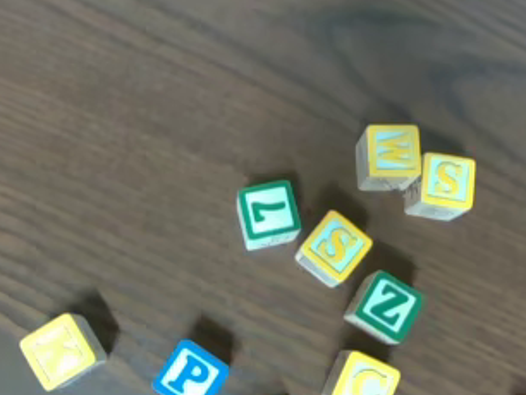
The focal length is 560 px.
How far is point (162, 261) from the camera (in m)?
0.331
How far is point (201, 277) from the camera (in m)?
0.331
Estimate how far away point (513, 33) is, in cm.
36.7
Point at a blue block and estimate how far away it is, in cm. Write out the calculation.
Pixel: (189, 382)
Edges: (168, 362), (216, 393)
Size in the image = √((216 − 168)² + (393 − 362)²) = 57 px
Actual size ≈ 3.0 cm
Distance from the camera = focal length × actual size / size in the image = 560 × 3.0 / 57 = 29.5 cm
